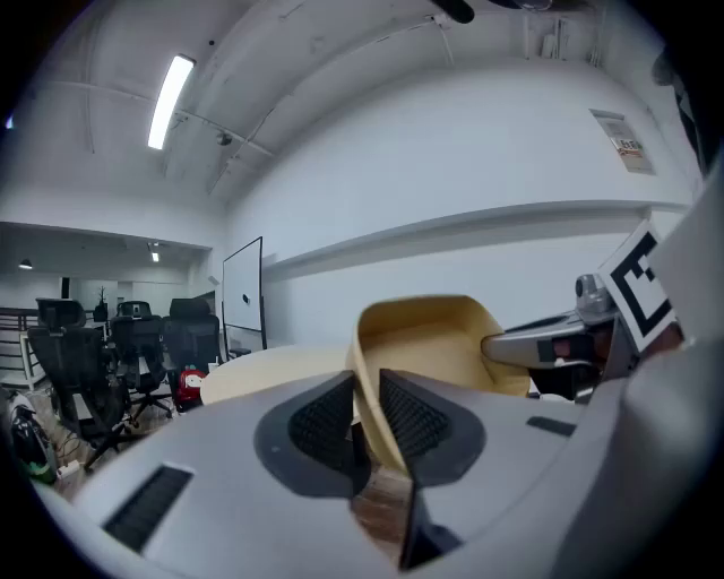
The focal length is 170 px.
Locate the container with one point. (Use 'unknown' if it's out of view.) <437, 346>
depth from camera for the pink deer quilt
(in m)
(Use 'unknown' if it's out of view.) unknown
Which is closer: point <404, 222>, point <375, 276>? It's point <404, 222>.
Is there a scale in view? no
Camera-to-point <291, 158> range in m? 1.61 m from the camera.
